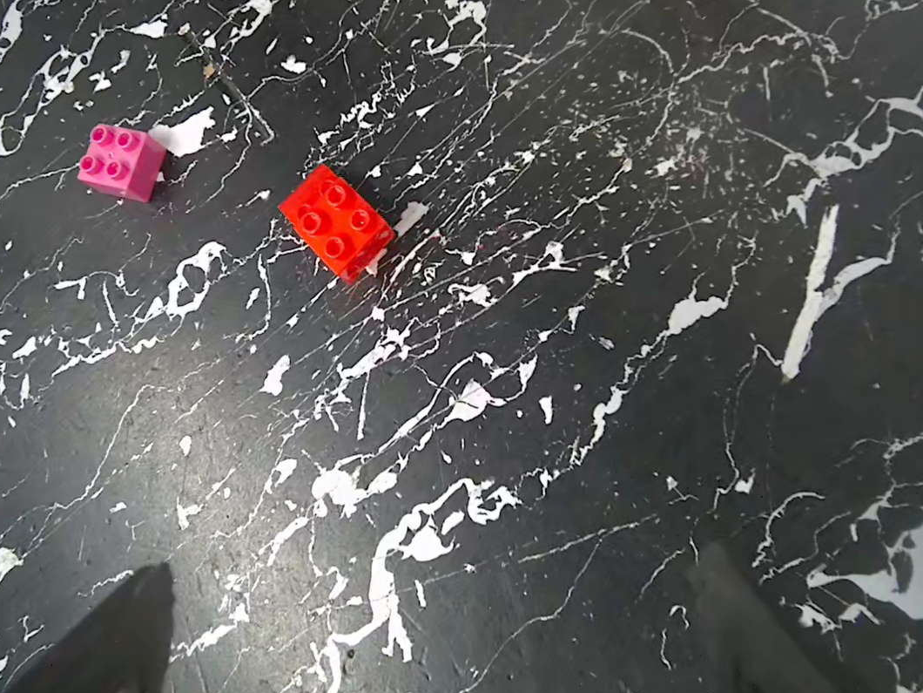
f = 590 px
Prompt: Would the gripper be described as being to the right of the red lego located at (344, 229)?
Response: Yes

Prompt: Moving left or right — which one takes the gripper toward the pink brick located at (124, 157)?
Response: Left

